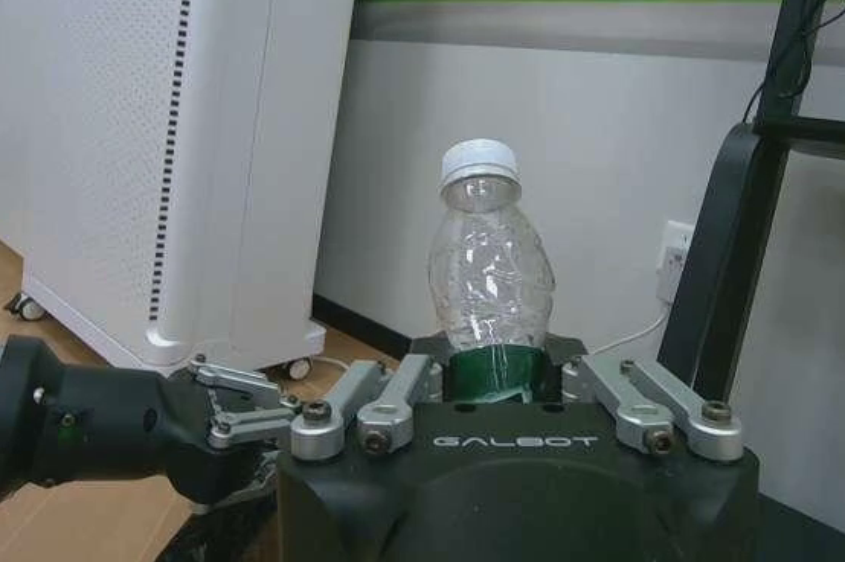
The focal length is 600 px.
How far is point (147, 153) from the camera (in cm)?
87.9
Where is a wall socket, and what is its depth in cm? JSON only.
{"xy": [677, 233], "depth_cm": 93.9}
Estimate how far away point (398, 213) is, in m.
1.321
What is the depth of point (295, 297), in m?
1.072
